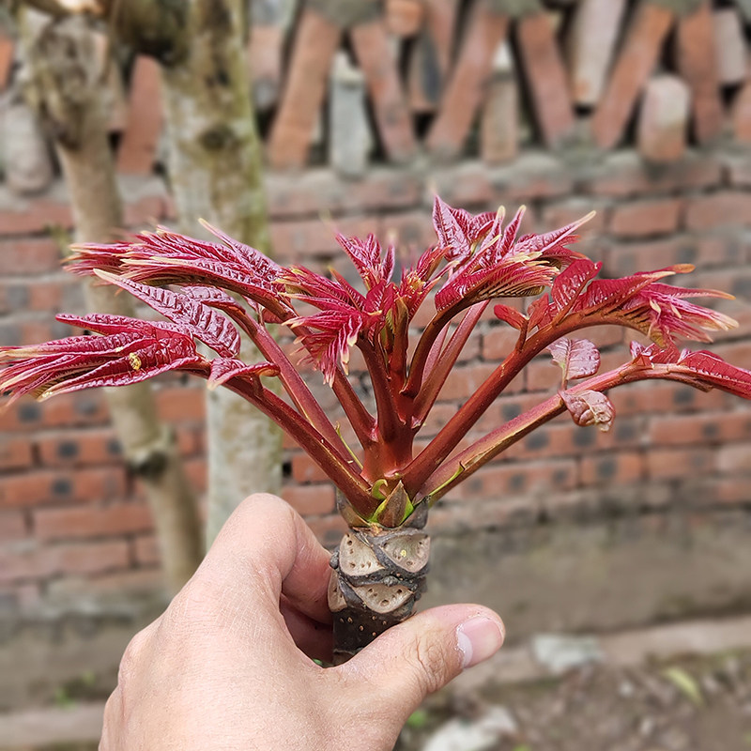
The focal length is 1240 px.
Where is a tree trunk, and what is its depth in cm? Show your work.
Position in the image: (98, 222)
Opposite edges: (51, 20), (182, 583)
Size in pixels = sqrt((182 - 51)^2 + (583 - 20)^2) = 578 px
Physical size ≈ 70.6 cm
Distance = focal length * physical size / size in pixels = 1240 * 70.6 / 578 = 151.5 cm
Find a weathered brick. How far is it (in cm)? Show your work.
Position in the image: (303, 90)
Opposite edges: (283, 167), (322, 15)
Size in pixels = sqrt((322 - 283)^2 + (167 - 15)^2) = 157 px
Physical size ≈ 23.2 cm
Distance = focal length * physical size / size in pixels = 1240 * 23.2 / 157 = 183.2 cm
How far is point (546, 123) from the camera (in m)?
1.907
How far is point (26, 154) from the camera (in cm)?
180.8
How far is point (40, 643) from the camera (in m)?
2.075
